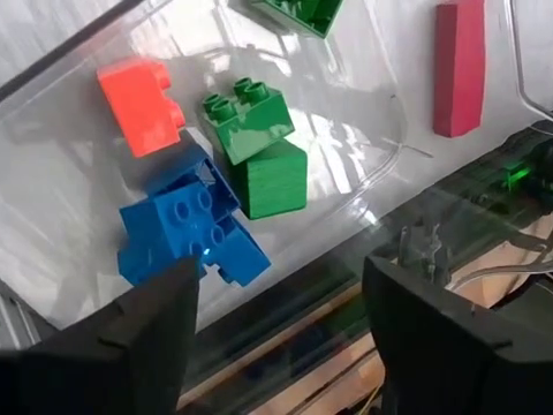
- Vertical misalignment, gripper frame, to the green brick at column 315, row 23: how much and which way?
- Up 73 mm
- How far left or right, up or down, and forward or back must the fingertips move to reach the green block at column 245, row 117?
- Left 13 mm, up 36 mm, forward 65 mm
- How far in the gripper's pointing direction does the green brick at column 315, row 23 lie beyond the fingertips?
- 76 mm
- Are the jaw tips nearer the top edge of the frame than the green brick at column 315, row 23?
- No
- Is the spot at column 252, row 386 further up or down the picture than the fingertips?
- Down
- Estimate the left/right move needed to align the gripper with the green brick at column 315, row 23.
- Right 16 mm
